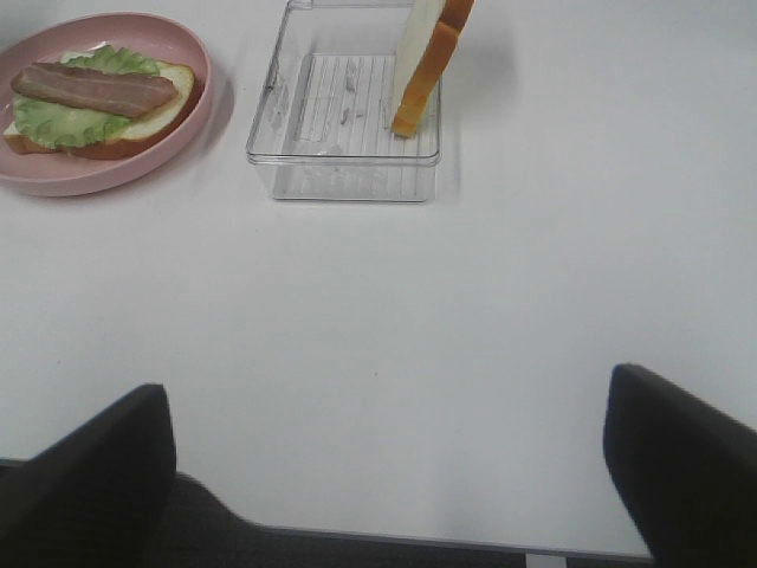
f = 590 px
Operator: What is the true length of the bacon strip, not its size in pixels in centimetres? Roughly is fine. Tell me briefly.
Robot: Somewhere around 12 centimetres.
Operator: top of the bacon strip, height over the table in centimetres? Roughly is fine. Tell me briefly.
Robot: It reaches 4 centimetres.
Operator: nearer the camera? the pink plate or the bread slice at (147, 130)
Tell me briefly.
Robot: The bread slice, I think.
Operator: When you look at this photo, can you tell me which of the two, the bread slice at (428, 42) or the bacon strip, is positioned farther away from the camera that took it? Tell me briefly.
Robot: The bacon strip is more distant.
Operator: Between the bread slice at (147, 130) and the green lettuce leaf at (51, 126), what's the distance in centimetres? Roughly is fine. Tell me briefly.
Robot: My estimate is 7 centimetres.
